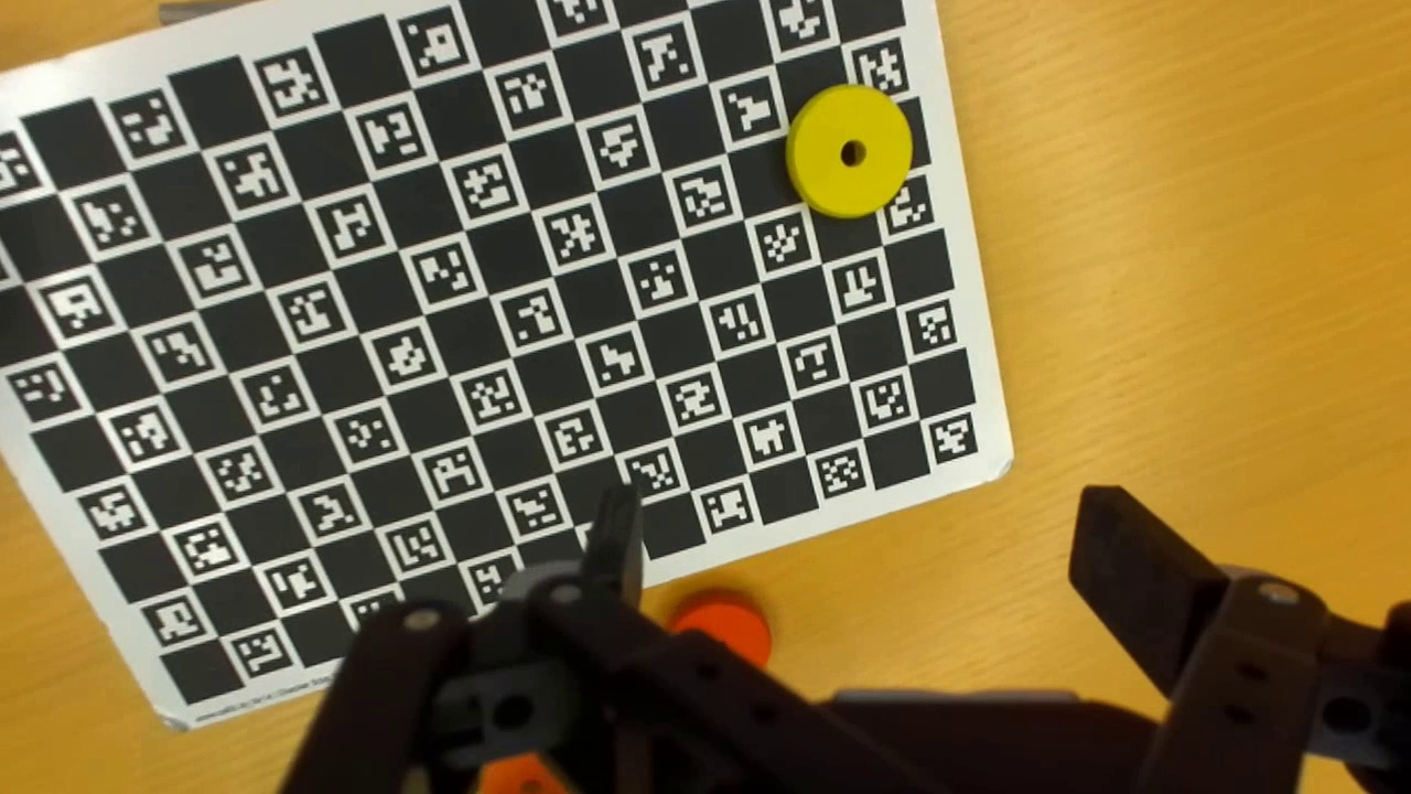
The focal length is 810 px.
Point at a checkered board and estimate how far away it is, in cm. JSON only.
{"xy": [428, 285], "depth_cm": 23.9}
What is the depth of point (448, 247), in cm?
23.6
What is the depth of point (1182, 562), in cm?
12.6
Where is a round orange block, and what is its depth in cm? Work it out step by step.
Pixel: (718, 613)
Edges: (683, 603), (771, 639)
Span in pixels = √((771 − 683)² + (639 − 603)²) = 95 px
True span ≈ 3.3 cm
Depth = focal length × true span ÷ span in pixels = 810 × 3.3 ÷ 95 = 28.1 cm
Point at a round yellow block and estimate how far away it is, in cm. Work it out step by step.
Pixel: (850, 133)
Edges: (849, 85), (849, 217)
Span in pixels = 217 − 85 = 132 px
True span ≈ 3.7 cm
Depth = focal length × true span ÷ span in pixels = 810 × 3.7 ÷ 132 = 22.7 cm
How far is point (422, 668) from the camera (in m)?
0.097
